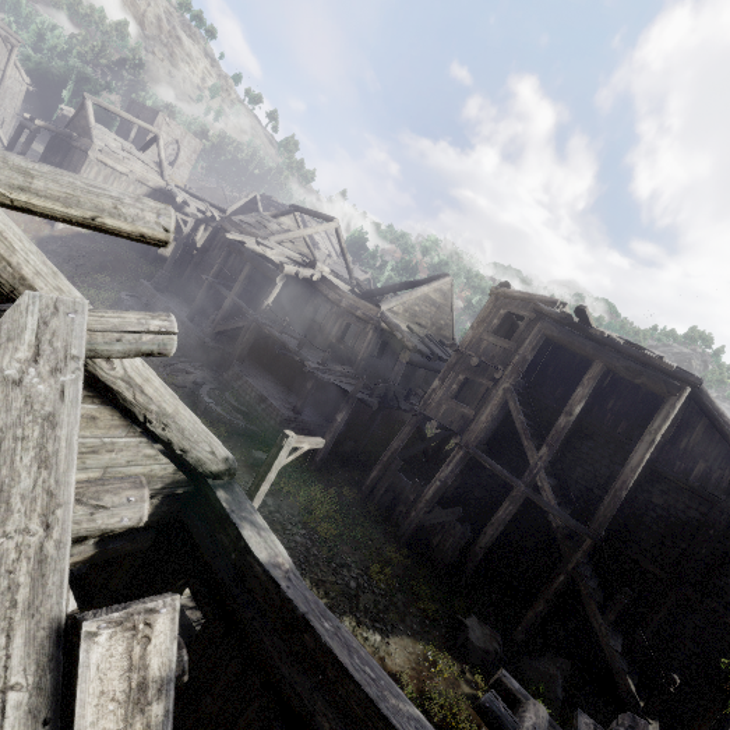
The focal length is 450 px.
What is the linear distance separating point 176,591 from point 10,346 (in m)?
5.29

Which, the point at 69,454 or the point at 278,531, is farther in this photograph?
the point at 278,531

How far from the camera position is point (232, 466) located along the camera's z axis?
5530 millimetres

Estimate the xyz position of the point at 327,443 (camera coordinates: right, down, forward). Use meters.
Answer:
(-1.46, 3.09, 17.62)

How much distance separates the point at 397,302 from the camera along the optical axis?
68.6ft

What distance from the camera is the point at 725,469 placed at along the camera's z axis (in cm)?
1387

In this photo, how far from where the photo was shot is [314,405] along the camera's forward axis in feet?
70.1

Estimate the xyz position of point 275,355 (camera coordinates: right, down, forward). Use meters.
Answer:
(-4.59, -0.50, 23.17)

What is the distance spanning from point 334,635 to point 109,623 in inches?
123

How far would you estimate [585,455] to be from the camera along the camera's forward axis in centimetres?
1585

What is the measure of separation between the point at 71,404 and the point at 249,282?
976 inches

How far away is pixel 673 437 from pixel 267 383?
16.2m

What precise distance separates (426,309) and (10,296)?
2113 centimetres

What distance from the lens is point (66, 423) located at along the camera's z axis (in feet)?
6.10

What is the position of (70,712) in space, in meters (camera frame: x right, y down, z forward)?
(-1.12, 1.33, 1.72)

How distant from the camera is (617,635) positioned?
1349 cm

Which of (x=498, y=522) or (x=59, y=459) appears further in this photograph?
(x=498, y=522)

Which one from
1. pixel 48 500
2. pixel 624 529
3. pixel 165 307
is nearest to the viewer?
pixel 48 500

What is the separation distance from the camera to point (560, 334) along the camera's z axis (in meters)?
14.9

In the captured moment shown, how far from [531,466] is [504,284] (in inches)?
265

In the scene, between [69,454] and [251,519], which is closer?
[69,454]

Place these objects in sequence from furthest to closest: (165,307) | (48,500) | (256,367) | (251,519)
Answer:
(165,307), (256,367), (251,519), (48,500)

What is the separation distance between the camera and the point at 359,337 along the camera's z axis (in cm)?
2069
